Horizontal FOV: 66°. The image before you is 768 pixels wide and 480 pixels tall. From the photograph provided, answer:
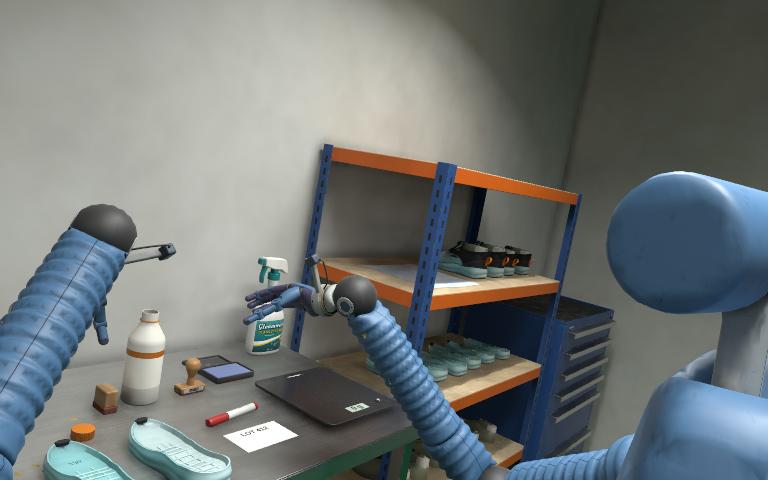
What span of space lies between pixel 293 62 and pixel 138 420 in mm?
1018

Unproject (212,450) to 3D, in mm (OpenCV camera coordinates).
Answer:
(-311, 382, 1073)

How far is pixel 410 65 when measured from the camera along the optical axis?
204.7 centimetres

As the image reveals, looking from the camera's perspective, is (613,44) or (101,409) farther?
(613,44)

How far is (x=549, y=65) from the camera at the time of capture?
9.500 ft

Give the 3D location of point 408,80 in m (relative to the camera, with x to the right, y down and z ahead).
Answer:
(0.085, -0.554, 2.056)

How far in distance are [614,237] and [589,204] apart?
2886 mm

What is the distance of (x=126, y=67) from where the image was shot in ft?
4.205

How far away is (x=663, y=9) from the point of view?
3.026 m

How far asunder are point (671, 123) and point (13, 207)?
2896 mm

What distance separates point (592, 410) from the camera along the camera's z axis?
320.8cm

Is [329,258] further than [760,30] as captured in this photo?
No

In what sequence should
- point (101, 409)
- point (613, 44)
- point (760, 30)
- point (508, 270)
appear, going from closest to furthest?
point (101, 409) < point (508, 270) < point (760, 30) < point (613, 44)

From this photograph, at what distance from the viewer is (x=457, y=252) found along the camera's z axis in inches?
81.01

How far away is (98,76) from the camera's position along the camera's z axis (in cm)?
124.0

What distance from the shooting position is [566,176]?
331.7 cm

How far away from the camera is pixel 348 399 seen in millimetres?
1373

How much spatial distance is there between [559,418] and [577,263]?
1019 mm

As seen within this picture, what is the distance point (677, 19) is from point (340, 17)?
208.3cm

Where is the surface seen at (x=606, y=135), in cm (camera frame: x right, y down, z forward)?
(119.9, -56.3, 318.8)

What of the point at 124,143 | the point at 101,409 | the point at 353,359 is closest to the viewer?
the point at 101,409

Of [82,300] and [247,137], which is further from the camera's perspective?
[247,137]

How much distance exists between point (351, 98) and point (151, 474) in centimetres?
124.3
